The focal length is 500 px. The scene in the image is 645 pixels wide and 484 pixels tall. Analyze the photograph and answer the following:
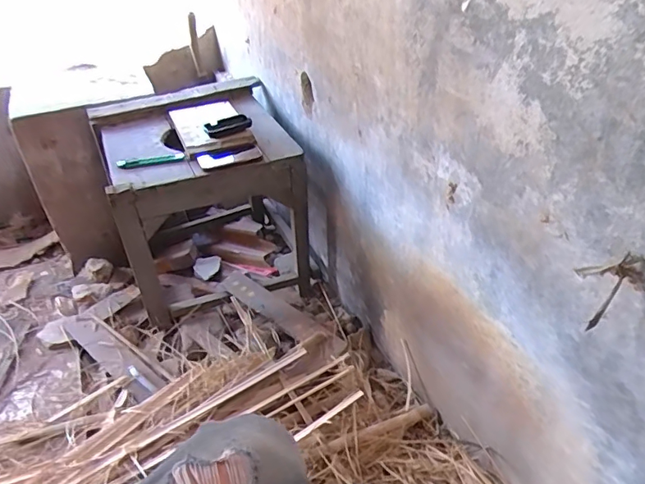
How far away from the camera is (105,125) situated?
1.33 meters

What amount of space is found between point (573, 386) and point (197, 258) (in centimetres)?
112.7

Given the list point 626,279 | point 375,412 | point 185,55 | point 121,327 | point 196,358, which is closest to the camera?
point 626,279

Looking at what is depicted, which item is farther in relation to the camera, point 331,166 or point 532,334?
point 331,166

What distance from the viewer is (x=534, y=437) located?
0.75 meters

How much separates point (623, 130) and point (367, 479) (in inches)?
28.60

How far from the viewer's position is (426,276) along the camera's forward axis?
874 millimetres

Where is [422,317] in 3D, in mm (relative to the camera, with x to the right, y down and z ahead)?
(192, 146, 956)

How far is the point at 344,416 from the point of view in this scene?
3.299 ft

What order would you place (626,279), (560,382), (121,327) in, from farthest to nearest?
(121,327), (560,382), (626,279)

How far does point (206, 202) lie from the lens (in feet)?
3.61

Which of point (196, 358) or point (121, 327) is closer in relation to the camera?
point (196, 358)

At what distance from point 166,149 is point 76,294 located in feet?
1.67

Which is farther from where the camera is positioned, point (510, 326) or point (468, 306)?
point (468, 306)

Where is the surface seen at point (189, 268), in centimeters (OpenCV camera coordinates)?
(-40.3, 8.1, 150.0)

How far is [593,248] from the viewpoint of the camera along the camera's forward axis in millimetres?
542

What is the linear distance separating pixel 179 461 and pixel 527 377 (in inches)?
20.42

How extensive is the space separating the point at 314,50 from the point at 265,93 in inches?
19.18

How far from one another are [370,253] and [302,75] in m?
0.42

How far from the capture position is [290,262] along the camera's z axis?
1.43 meters

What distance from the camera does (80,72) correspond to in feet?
5.70

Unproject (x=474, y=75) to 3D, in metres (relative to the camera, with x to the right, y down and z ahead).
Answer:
(0.191, -0.208, 0.622)

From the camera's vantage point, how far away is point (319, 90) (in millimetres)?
1047
